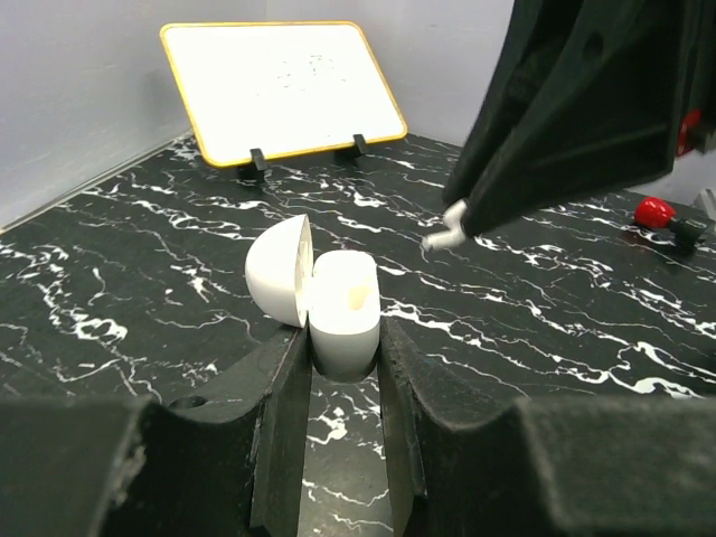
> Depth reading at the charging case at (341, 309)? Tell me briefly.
Approximately 0.124 m.
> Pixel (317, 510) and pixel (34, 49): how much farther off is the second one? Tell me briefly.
by 0.187 m
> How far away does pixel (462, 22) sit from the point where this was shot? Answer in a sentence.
Pixel (462, 22) sits about 0.639 m away.
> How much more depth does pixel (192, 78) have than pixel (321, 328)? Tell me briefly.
Approximately 0.418 m.
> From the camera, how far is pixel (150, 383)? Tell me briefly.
Close to 0.315 m.
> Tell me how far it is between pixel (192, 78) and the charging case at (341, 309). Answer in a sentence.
It comes to 0.518 m.
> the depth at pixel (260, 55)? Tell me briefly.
About 0.587 m from the camera.
